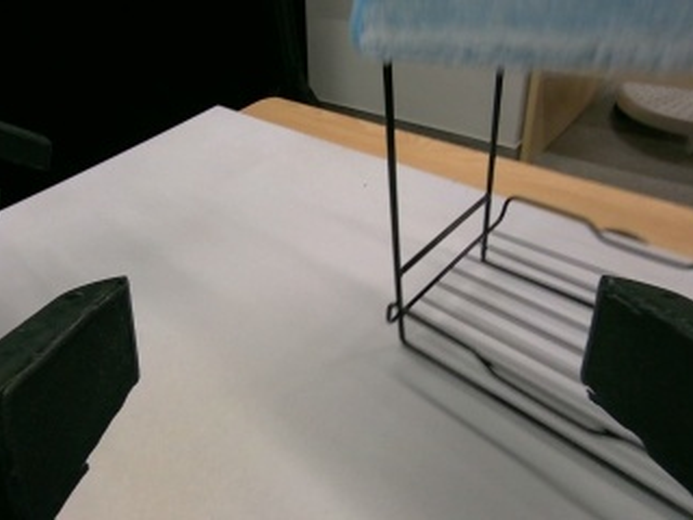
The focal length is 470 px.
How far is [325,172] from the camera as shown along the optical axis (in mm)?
516

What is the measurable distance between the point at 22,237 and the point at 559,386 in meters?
0.525

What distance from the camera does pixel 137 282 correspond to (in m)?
0.406

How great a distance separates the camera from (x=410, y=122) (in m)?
1.719

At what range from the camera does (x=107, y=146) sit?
1334mm

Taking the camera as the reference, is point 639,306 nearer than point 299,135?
Yes

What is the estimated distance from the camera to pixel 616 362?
0.088m

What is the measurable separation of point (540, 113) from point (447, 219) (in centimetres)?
128.3

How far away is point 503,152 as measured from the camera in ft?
5.241

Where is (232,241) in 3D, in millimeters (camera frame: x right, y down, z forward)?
(-108, -17, 438)

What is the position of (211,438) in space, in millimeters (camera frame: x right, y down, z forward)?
(-84, 110, 285)

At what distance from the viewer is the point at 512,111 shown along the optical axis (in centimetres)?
152.4

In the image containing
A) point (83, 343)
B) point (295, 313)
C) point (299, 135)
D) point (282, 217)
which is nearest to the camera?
point (83, 343)

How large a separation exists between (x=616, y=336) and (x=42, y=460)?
0.094m

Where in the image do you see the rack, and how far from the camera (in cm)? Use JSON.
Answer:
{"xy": [462, 302], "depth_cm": 35.2}

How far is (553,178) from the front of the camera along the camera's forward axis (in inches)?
19.44

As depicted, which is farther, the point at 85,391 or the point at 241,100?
the point at 241,100

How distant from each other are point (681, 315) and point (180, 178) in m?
0.541
